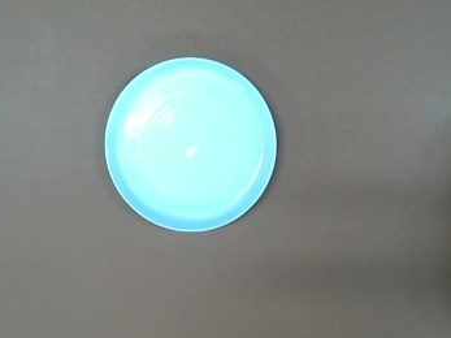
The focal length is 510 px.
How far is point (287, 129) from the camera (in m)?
0.56
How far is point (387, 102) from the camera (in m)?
0.55
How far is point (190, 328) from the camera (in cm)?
59.5
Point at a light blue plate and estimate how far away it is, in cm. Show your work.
Position in the image: (189, 141)
Edge pixels: (105, 144), (276, 144)
Span in the image = 276 - 105 = 171 px
True span ≈ 18.4 cm
Depth = focal length × true span / span in the image = 510 × 18.4 / 171 = 54.9 cm
